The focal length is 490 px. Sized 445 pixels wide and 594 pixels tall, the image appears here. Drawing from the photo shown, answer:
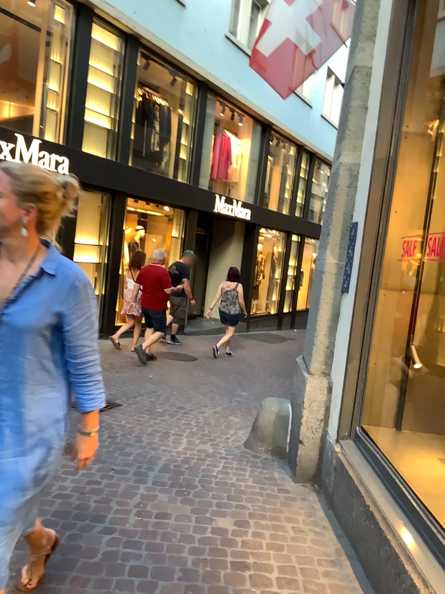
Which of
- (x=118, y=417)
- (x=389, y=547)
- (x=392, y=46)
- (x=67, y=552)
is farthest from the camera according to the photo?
(x=118, y=417)

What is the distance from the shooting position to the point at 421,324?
9.57 ft

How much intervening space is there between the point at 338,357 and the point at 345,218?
906 mm

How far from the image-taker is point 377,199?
2904 mm

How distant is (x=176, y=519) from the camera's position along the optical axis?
2600 millimetres

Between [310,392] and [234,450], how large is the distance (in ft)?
2.84

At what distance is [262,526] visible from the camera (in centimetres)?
261

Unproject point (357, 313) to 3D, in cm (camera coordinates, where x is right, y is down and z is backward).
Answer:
(82, 14, -297)

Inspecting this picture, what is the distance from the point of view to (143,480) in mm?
3045

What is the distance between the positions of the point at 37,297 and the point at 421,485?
6.05 feet

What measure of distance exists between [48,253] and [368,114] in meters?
2.20

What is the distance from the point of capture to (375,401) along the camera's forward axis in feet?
9.84

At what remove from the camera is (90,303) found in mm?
1568

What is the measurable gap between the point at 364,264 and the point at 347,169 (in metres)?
0.70

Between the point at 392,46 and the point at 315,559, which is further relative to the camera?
the point at 392,46

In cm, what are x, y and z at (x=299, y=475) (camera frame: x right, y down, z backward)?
(51, 123, -327)

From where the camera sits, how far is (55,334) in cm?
151

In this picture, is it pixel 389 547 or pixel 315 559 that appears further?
pixel 315 559

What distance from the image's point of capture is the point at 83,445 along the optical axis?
1666 millimetres

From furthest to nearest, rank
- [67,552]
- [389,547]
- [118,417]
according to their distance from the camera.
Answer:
[118,417]
[67,552]
[389,547]

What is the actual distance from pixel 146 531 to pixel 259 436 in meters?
1.53

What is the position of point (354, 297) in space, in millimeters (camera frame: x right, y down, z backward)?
(805, 39, -2986)
